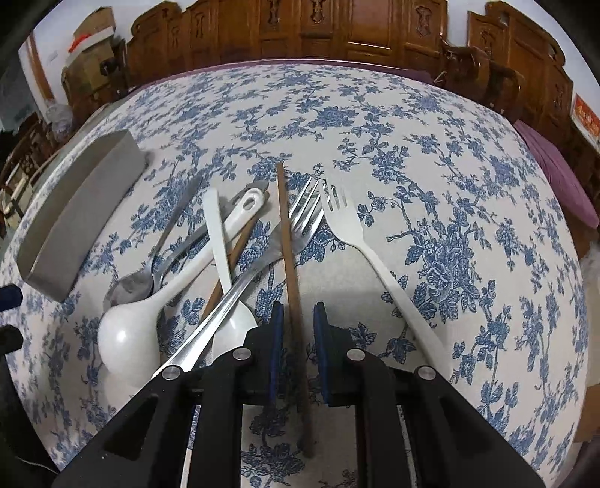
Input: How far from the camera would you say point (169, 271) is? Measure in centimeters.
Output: 15.0 centimeters, roughly.
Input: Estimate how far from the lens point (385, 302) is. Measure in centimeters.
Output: 13.0 centimeters.
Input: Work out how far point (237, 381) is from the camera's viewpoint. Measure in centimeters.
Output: Its depth is about 6.6 centimeters.
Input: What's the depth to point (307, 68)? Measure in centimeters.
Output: Roughly 37.4 centimeters from the viewpoint.
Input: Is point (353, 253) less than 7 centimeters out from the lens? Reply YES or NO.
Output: NO
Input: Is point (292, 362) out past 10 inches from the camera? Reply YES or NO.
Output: NO
